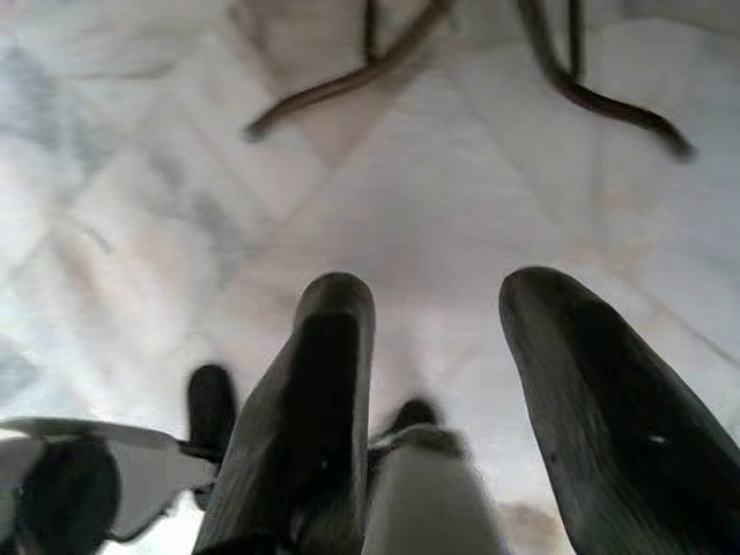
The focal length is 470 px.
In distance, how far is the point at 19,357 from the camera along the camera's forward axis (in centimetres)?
68.2

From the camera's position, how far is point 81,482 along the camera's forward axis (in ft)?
1.110

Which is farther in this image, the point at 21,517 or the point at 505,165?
the point at 505,165

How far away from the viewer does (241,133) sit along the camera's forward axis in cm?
72.2

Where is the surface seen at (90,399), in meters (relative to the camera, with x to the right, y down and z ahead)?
(-0.401, 0.178, 0.669)

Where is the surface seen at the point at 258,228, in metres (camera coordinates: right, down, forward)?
(-0.164, -0.068, 0.685)

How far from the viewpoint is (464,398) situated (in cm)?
64.6

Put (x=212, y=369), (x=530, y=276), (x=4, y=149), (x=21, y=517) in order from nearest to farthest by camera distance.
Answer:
(x=530, y=276) → (x=21, y=517) → (x=212, y=369) → (x=4, y=149)

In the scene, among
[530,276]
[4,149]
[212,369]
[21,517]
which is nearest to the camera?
[530,276]

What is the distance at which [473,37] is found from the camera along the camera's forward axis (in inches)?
29.43

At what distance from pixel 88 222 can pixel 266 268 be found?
0.937ft

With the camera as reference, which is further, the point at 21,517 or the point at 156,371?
the point at 156,371

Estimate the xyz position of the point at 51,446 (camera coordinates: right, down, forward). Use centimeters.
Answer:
(-22.2, 12.0, 32.6)

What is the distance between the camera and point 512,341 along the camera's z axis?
0.092 meters

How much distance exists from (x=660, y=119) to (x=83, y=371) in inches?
37.12

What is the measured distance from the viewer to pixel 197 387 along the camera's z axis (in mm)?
649

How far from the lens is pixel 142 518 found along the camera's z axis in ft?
1.343

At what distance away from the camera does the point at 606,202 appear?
67.7 cm

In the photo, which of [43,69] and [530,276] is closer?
[530,276]

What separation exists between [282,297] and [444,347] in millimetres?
239

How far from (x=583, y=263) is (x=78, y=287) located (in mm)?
736

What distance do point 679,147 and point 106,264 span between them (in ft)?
2.873

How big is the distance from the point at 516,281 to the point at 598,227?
0.650 metres
